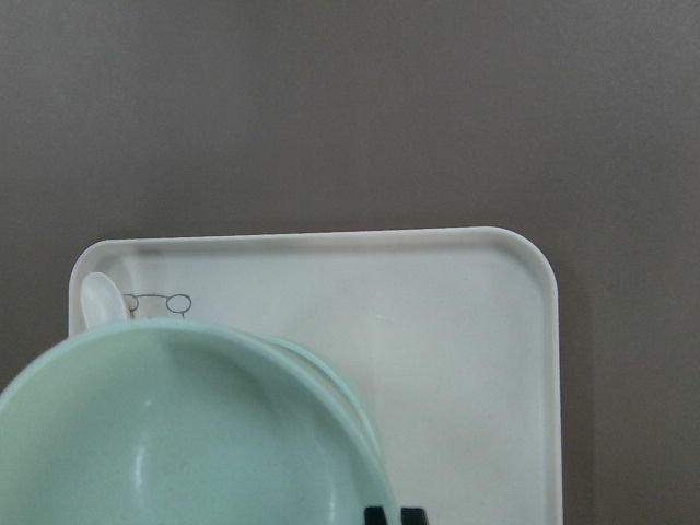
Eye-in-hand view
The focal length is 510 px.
**Estimate how far from the lens the point at [513, 356] is.**
26.2 cm.

**For my depth test, please say which of the point at [298, 186] and the point at [584, 207] is the farther object.**
The point at [298, 186].

**What's the z-distance of the point at [246, 234] from the camera?**
31.4 cm.

**Which is nearer in depth, the point at [359, 213] or the point at [148, 142]?**
The point at [359, 213].

**I want to know how far the point at [584, 207] is from the point at [246, 234].**
19.2 cm.

**Give the depth of the point at [218, 74] relative to the camera.**
32.4 cm.

